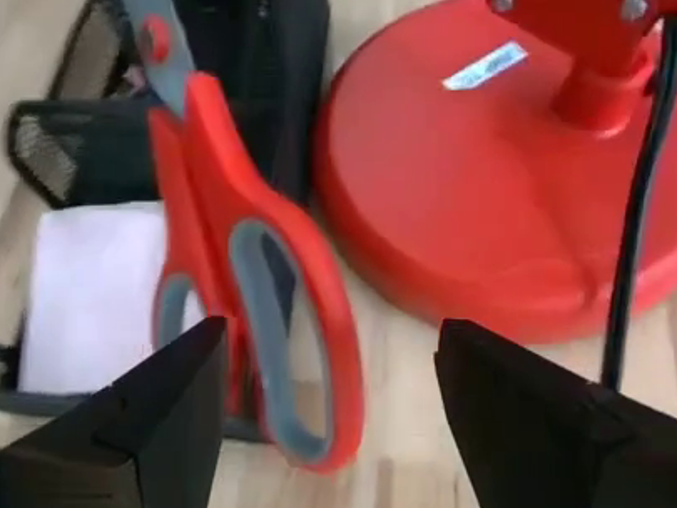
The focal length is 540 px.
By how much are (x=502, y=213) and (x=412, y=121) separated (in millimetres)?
49

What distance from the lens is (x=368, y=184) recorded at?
0.636 feet

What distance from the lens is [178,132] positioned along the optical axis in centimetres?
12.7

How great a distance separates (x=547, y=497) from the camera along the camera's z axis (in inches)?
2.83

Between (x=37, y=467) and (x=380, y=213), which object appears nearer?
(x=37, y=467)

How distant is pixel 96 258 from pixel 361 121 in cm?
11.4

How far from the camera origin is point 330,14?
10.60 inches

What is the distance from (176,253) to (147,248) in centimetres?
6.5

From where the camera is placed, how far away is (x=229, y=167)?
0.384 ft

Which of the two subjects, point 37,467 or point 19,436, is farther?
point 19,436

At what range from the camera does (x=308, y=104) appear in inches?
8.61

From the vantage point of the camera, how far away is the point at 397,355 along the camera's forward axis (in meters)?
0.191

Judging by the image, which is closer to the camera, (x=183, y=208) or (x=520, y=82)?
(x=183, y=208)

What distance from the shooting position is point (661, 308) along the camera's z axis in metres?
0.192

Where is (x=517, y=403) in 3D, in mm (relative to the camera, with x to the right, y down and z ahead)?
(24, 21, 78)

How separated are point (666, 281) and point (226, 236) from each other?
0.447ft

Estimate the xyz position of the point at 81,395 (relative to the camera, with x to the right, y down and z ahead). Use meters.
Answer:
(-0.083, 0.045, 0.167)

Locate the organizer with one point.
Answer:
(243, 44)
